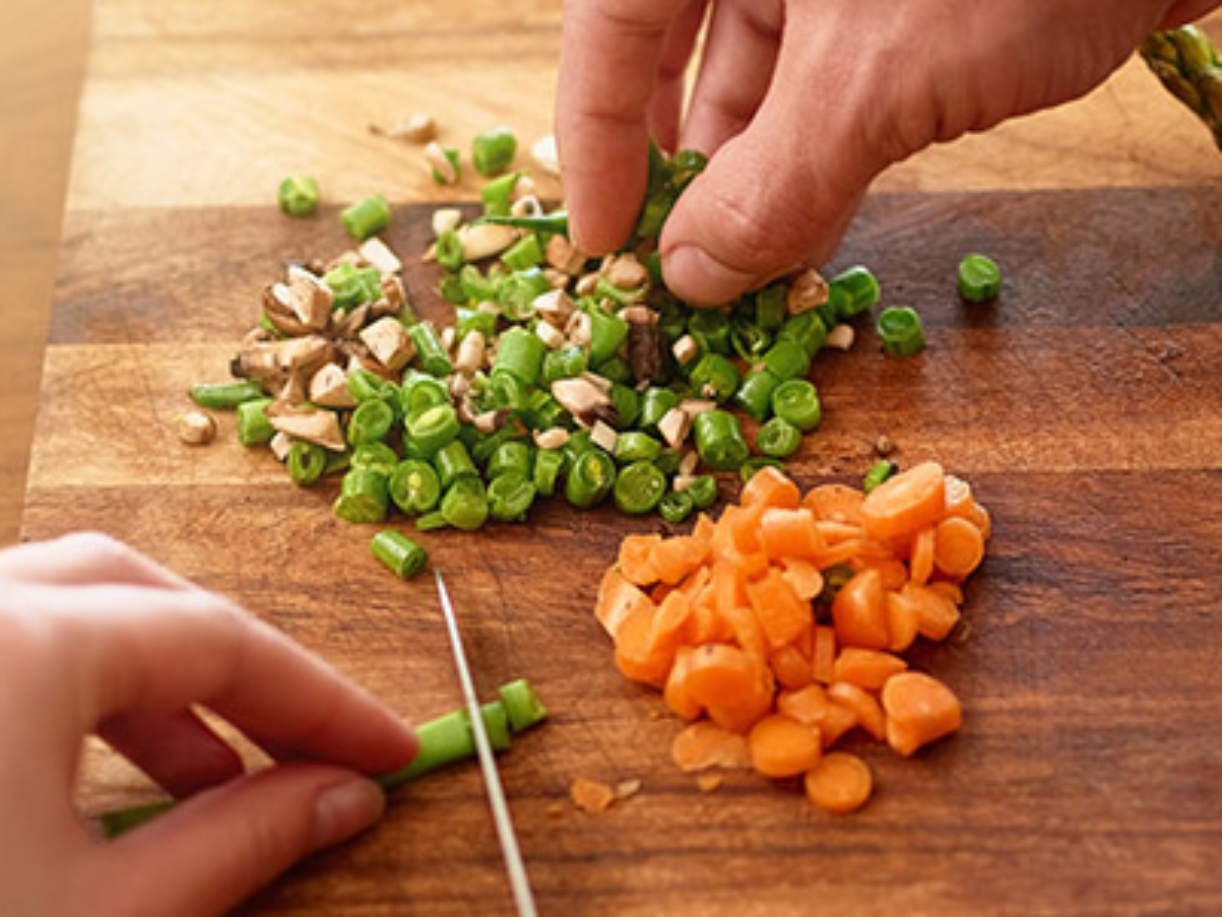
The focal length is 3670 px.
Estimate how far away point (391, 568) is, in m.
0.698
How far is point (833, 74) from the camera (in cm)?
67.9
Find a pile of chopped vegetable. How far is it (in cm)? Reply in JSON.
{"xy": [522, 367], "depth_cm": 71.1}
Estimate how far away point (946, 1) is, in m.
0.666
